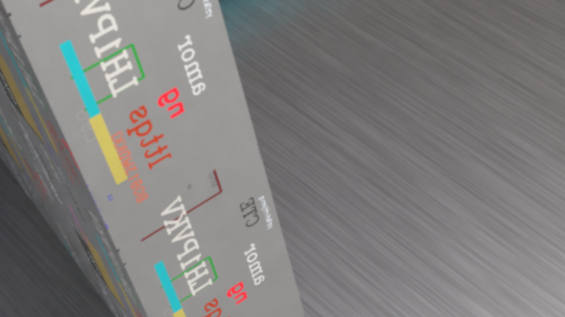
Please verify whether the lens is less than 0.15 meters from point [156, 195]. Yes or no?
No.

Who is nearer to the camera, point [258, 290] or point [284, 204]?
point [258, 290]

Looking at this photo, is point [162, 260] or point [22, 6] farther from where the picture was taken?
point [162, 260]

How far does the camera sit from point [554, 196] in m? A rough figure will do. Leave out the unit.
0.48

camera to point [227, 271] distance pls
[m] A rough figure will do. Leave out the unit.
0.38

